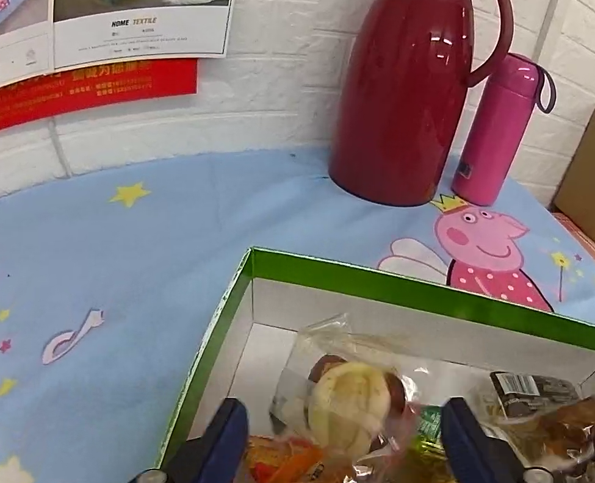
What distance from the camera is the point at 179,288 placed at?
287 mm

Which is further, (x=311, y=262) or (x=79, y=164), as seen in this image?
(x=79, y=164)

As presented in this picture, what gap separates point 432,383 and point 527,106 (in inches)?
12.94

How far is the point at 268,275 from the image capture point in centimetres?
23.0

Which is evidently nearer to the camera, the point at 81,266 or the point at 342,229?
the point at 81,266

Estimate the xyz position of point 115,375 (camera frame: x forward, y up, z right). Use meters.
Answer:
(0.220, -0.084, -0.126)

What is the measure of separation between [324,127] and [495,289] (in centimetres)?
29.9

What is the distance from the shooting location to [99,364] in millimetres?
225

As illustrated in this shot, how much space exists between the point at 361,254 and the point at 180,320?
0.551ft

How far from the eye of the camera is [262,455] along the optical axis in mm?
156

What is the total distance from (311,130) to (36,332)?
0.39 meters

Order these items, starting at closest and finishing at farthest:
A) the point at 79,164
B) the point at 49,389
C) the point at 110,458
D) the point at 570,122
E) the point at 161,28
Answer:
1. the point at 110,458
2. the point at 49,389
3. the point at 161,28
4. the point at 79,164
5. the point at 570,122

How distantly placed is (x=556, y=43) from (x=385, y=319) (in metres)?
0.56

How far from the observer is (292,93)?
0.45m

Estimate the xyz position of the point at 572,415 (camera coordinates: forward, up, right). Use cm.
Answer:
(14.6, -8.9, 14.8)

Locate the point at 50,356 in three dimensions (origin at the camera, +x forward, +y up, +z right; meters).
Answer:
(0.225, -0.074, -0.185)

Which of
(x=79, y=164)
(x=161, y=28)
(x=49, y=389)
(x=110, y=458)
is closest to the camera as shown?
(x=110, y=458)

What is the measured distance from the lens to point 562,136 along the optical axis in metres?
0.57

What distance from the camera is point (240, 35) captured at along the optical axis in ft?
1.25

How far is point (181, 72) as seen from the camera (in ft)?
1.24

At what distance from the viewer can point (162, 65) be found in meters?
0.37

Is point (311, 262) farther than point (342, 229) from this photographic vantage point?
No

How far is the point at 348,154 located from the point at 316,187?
5.1 cm
